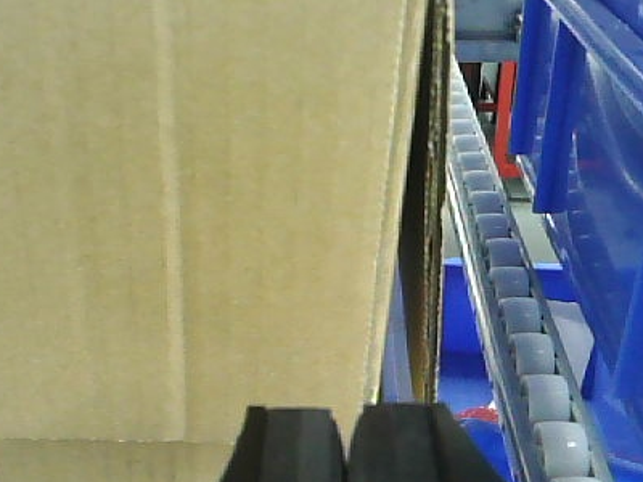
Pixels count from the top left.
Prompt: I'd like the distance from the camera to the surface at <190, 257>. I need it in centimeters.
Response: 18.1 cm

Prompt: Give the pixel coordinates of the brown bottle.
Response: I can't spot any brown bottle.

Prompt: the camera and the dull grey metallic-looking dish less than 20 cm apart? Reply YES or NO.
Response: This image doesn't seem to have a dull grey metallic-looking dish in it.

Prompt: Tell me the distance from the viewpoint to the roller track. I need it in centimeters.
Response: 46.1 cm

